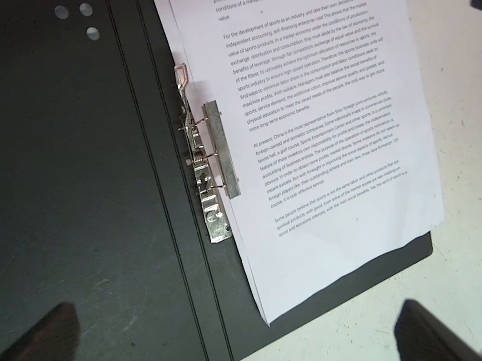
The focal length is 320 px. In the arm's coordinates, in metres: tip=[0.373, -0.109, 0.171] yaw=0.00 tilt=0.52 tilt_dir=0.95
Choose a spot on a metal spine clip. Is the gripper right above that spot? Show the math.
Metal spine clip: at (214, 215)
Going straight down, the gripper lands at: (161, 203)
Gap right in the picture: about 0.043 m
Gap up in the picture: about -0.012 m
Picture right, in the arm's axes = (cos(yaw), sin(yaw)) = (cos(0.00), sin(0.00)) = (1.000, 0.000)
Picture up, in the arm's axes = (-sin(yaw), cos(yaw)) = (0.000, 1.000)
Move = gap right * picture right + gap up * picture up = 0.043 * (1.000, 0.000) + (-0.012) * (0.000, 1.000) = (0.043, -0.012) m
Goal = tip + move = (0.373, -0.109) + (0.043, -0.012) = (0.416, -0.121) m
Distance to move = sqrt(0.043^2 + (-0.012)^2) = 0.045 m
Lined up (within 0.02 m)? 0.045 >= 0.02, so no
